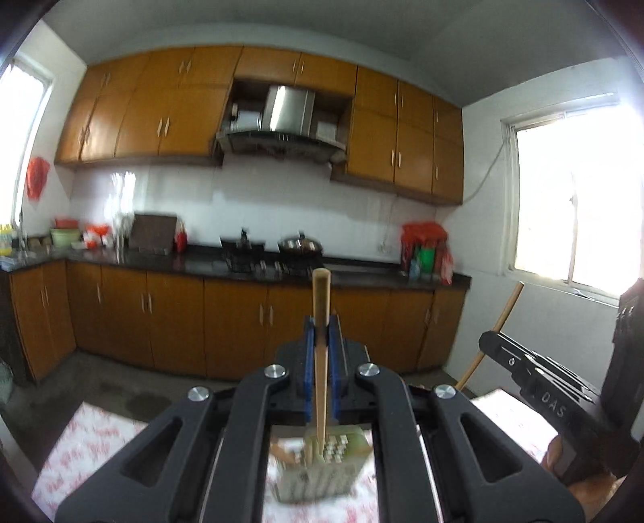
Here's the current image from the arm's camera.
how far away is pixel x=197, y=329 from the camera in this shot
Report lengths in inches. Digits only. 51.5
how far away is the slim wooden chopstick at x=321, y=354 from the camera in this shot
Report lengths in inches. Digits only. 4.5
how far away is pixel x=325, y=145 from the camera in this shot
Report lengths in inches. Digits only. 57.5
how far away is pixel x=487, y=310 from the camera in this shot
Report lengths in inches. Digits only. 60.7
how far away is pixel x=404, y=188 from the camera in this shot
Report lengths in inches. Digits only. 70.7
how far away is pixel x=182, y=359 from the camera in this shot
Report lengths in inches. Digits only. 51.4
